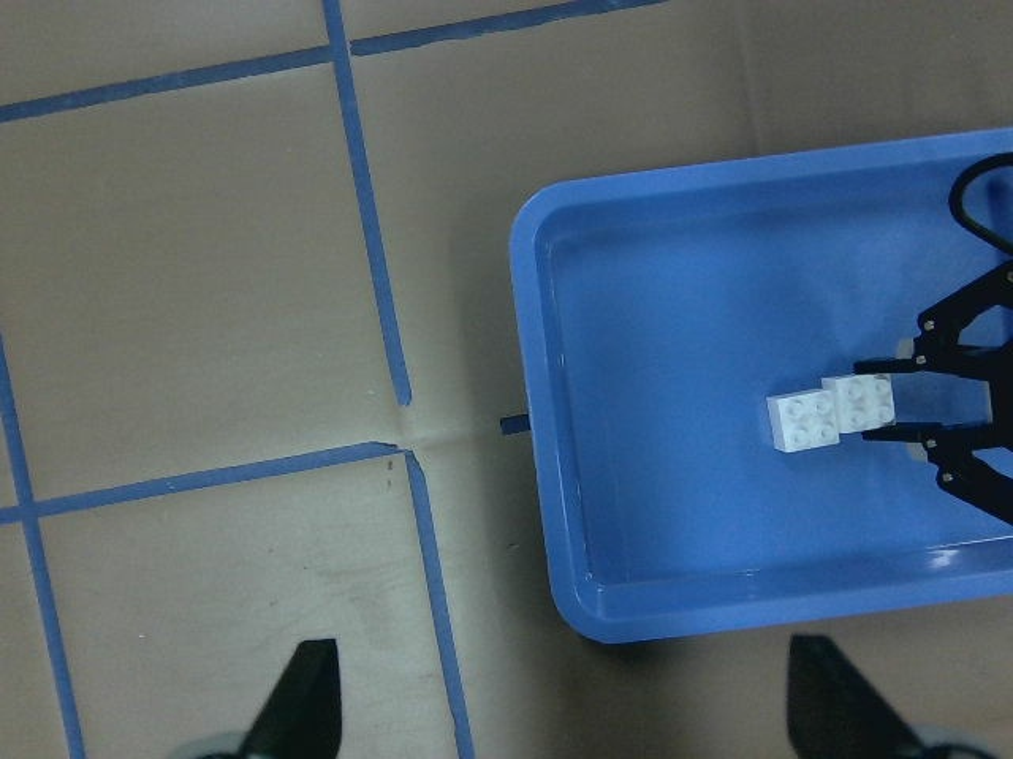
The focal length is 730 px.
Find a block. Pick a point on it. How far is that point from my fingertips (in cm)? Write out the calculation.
Where the fingertips would meet: at (567, 644), depth ≈ 16.0 cm
Block: at (803, 419), depth ≈ 42.8 cm
Forward = object depth - fingertip depth = 42.8 - 16.0 = 26.8 cm
Right of the fingertips ≈ 15.7 cm
Down from the fingertips ≈ -3.4 cm
Distance = sqrt(forward^2 + right^2 + down^2) = sqrt(26.8^2 + 15.7^2 + (-3.4)^2) = 31.2 cm
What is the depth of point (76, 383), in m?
0.448
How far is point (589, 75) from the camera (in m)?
0.441
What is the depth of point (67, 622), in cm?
45.4
